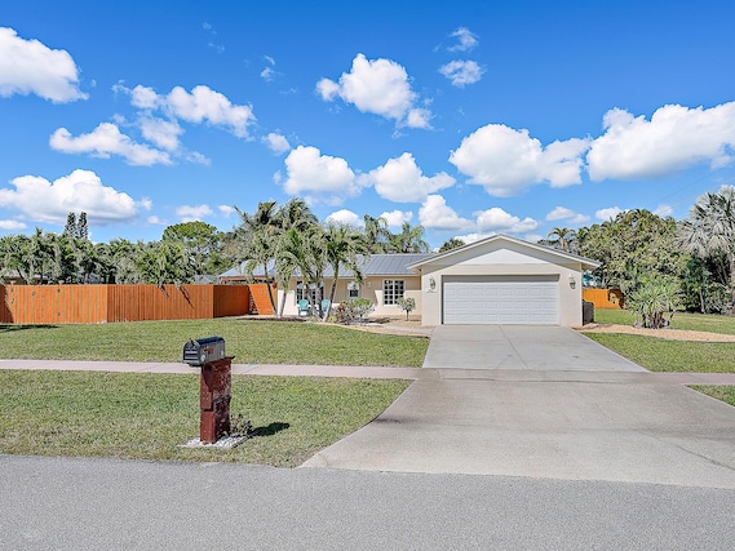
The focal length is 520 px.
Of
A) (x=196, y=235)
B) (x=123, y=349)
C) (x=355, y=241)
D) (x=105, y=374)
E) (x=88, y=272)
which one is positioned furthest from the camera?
(x=196, y=235)

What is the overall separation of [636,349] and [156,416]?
12056mm

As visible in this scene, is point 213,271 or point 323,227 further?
point 213,271

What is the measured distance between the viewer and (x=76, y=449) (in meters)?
5.30

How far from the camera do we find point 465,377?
9.92 meters

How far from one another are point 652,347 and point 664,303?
5.59m

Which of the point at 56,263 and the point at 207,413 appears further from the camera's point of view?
the point at 56,263

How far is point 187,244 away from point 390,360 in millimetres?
54254

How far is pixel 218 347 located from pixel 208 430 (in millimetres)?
860

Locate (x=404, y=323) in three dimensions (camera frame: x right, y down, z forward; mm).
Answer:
(1703, 2174, 23439)

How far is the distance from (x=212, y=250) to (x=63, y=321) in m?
38.7

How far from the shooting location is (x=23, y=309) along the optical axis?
23.8 metres

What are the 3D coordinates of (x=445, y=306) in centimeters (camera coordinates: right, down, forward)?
(330, 132, 2196)

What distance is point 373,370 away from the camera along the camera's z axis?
34.4ft

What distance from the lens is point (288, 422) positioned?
21.1ft

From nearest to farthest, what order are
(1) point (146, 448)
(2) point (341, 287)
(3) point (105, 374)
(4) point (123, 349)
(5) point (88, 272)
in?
(1) point (146, 448)
(3) point (105, 374)
(4) point (123, 349)
(2) point (341, 287)
(5) point (88, 272)

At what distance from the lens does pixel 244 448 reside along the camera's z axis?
5339mm

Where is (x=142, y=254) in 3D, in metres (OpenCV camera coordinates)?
(-11.87, -1.09, 27.36)

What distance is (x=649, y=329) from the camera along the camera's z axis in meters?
18.3

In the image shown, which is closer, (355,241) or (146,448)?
(146,448)

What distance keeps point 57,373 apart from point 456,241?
2197 inches

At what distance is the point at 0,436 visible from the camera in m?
5.79

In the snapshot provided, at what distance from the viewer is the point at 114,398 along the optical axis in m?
7.88
